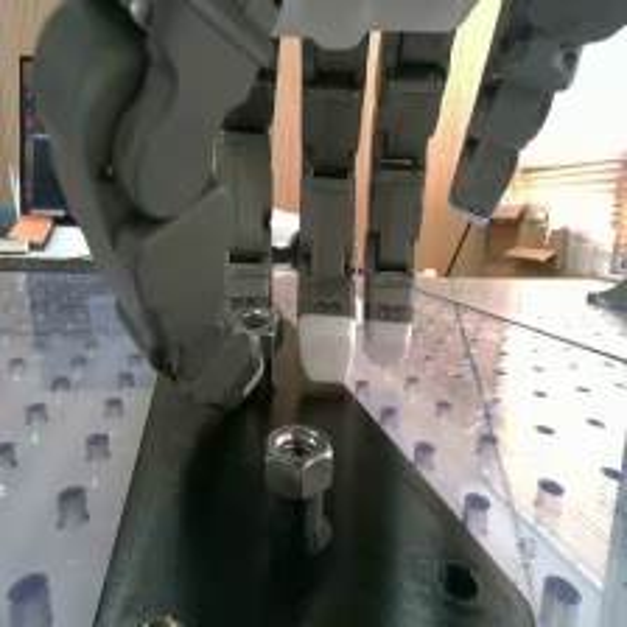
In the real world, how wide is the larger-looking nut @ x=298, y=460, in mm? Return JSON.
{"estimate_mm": 12}
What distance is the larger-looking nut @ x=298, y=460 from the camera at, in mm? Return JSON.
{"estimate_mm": 70}
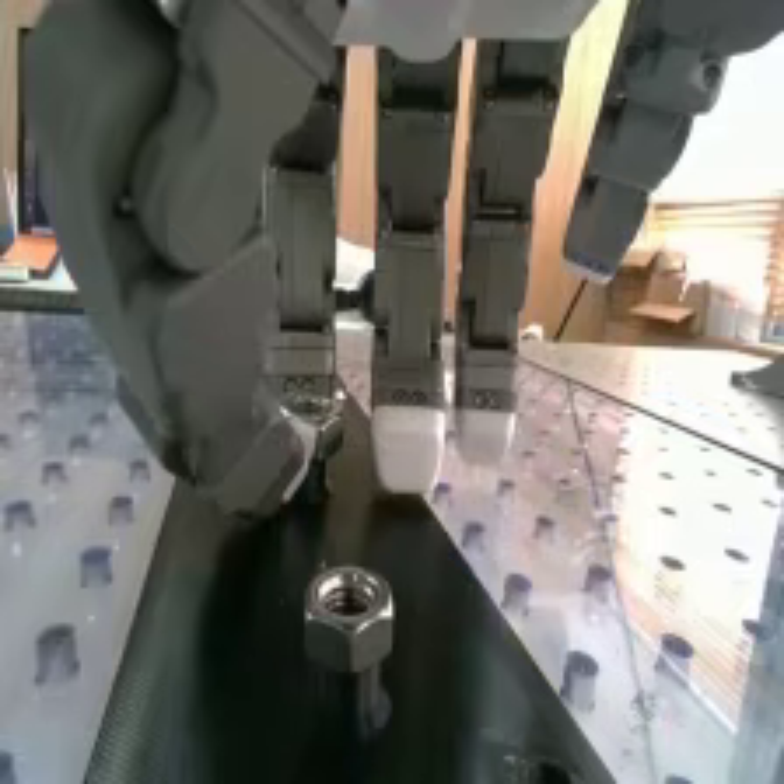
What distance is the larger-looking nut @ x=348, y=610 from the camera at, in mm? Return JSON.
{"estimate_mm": 73}
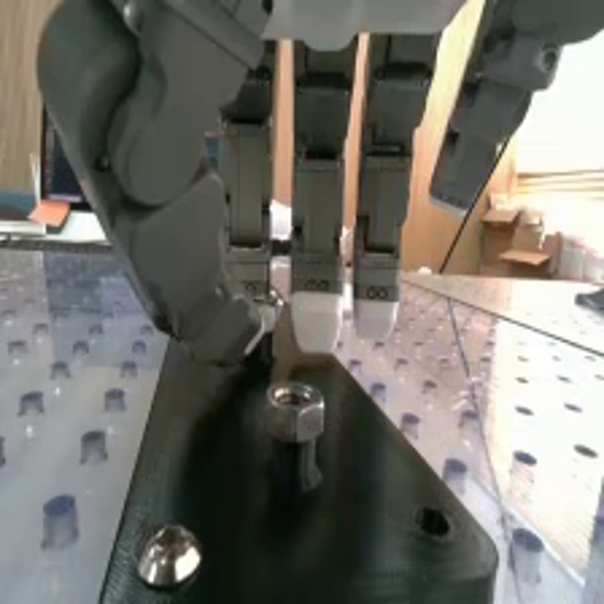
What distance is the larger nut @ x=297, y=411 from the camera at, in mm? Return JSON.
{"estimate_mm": 76}
